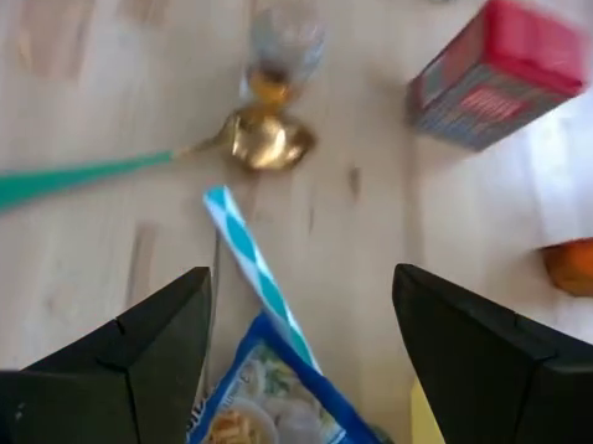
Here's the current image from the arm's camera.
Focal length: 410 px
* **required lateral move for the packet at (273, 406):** Left
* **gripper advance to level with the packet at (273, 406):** 4.6 cm
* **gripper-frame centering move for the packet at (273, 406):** Left by 1.0 cm, down by 8.9 cm
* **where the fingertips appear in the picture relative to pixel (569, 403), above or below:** Above
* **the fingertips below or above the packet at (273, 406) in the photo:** Above
